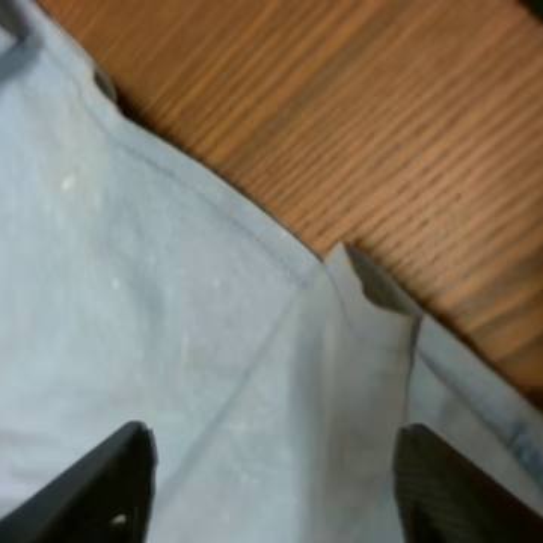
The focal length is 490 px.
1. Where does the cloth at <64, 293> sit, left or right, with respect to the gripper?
left
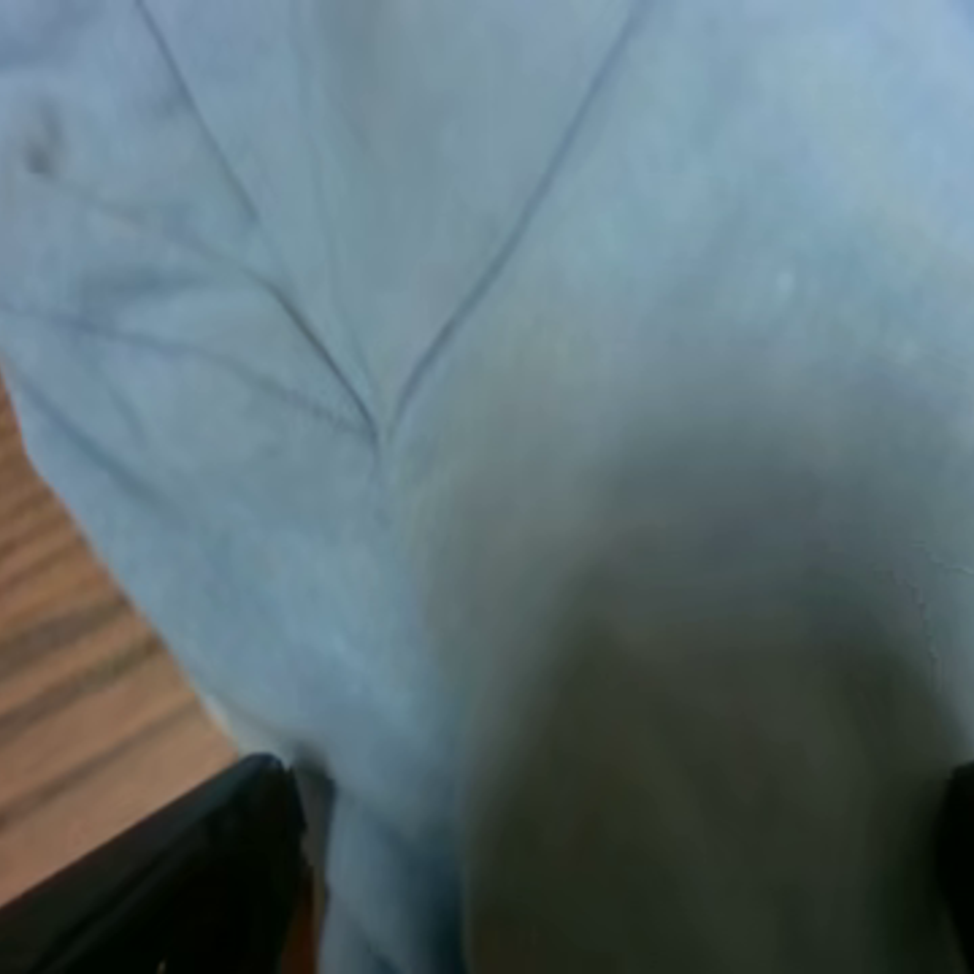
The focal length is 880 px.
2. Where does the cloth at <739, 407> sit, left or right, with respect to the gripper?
right
